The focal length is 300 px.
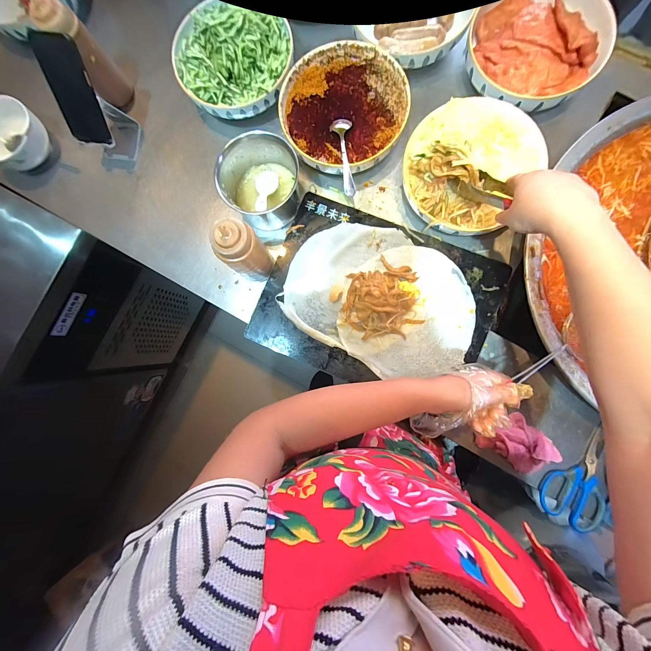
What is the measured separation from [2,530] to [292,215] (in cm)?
112.0

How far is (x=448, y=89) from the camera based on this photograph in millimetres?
584

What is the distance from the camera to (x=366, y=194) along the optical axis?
22.68 inches

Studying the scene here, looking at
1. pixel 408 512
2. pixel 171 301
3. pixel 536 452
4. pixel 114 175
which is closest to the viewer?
pixel 408 512

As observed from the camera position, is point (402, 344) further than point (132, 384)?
No

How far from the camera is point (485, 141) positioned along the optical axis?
0.495 m

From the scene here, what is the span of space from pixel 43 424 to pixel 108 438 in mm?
303

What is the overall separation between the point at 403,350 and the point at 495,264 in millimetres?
221

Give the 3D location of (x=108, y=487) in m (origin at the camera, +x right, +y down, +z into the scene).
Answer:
(-0.875, 0.654, 1.199)

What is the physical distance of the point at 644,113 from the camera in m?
0.493

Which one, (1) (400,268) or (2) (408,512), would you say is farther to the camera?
(1) (400,268)

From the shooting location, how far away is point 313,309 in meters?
0.541

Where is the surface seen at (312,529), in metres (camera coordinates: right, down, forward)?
(-0.009, 0.144, 0.210)

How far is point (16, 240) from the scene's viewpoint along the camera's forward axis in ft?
1.966

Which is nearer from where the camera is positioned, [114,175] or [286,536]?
[286,536]

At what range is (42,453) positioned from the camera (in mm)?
811

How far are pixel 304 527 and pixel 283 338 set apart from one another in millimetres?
359

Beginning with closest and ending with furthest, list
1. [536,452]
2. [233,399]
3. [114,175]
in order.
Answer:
[536,452], [114,175], [233,399]

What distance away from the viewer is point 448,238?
53.4 cm

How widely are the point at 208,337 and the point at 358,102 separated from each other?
1.118 m

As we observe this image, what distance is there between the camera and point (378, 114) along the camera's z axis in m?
0.537

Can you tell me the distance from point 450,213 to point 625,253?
10.31 inches

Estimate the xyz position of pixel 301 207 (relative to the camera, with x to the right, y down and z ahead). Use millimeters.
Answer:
(-46, -223, 562)
